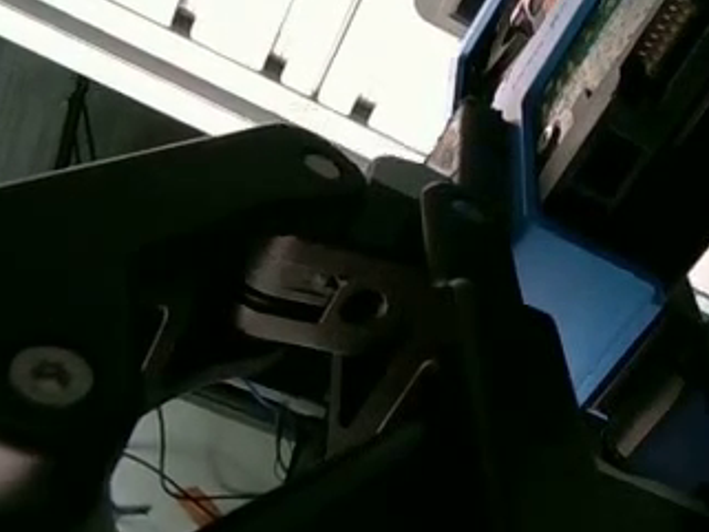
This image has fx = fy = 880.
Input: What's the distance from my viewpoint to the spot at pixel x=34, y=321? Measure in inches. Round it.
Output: About 3 in
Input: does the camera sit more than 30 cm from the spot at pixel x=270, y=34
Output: Yes
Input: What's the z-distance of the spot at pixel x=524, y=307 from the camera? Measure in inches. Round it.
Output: About 4 in
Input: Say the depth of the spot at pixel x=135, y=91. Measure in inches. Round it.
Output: About 15 in
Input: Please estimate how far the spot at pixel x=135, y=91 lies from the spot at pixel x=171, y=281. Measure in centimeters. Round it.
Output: About 31 cm
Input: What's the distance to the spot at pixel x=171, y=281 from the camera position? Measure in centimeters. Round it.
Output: About 10 cm
